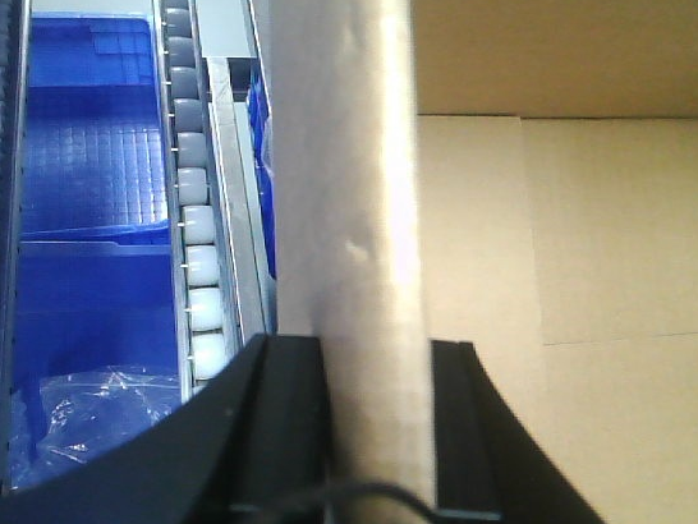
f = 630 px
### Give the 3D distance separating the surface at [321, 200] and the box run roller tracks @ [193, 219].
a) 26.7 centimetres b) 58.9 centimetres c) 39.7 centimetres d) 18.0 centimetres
c

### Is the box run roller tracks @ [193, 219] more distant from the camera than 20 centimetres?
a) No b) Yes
b

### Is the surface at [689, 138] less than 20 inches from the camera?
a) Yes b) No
a

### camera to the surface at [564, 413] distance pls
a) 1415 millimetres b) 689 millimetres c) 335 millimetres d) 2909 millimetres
c

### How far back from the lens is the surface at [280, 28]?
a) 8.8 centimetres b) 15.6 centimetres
b

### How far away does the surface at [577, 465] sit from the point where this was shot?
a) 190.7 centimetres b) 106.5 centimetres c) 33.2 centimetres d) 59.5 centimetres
c

